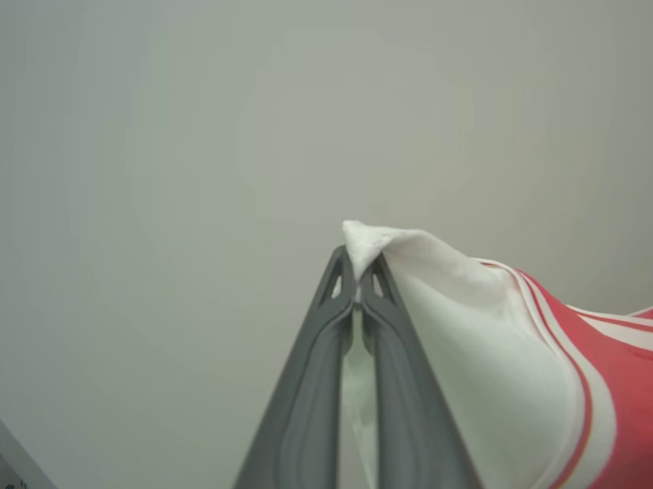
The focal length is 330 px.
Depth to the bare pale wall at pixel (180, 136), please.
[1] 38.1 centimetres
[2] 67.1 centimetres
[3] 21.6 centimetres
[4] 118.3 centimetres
1
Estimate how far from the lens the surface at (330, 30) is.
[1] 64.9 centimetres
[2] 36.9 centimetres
2
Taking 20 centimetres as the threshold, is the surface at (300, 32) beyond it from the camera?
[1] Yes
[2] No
1
